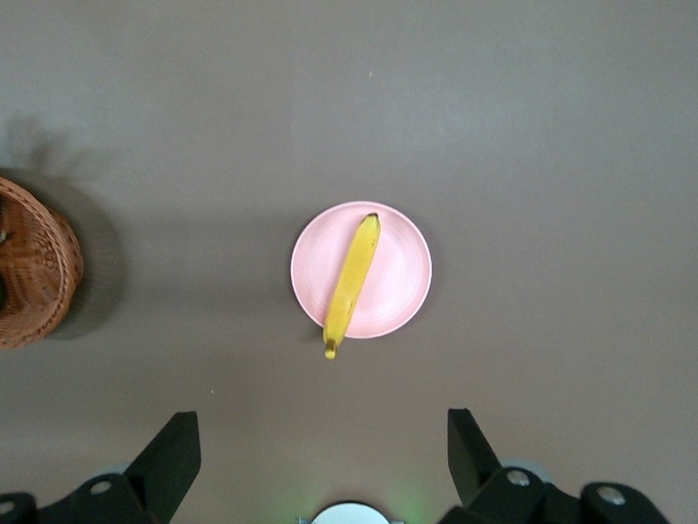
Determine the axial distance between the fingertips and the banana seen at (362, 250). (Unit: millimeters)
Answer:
~421 millimeters
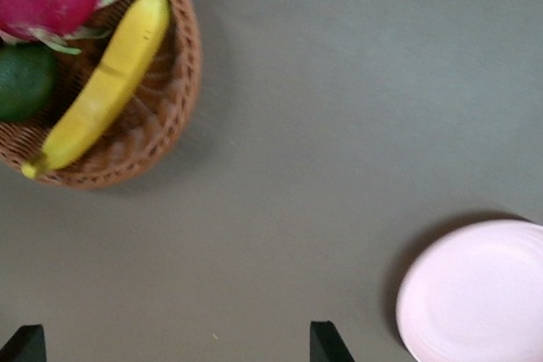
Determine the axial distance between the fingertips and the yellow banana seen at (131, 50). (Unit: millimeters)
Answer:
~243 millimeters
